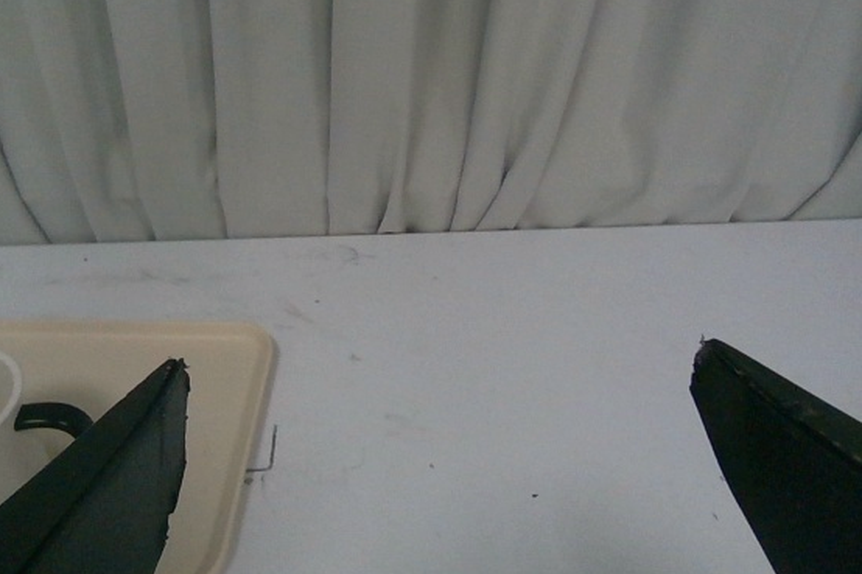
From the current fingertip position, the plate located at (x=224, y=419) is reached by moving 104mm to the left, 256mm down and 221mm forward.
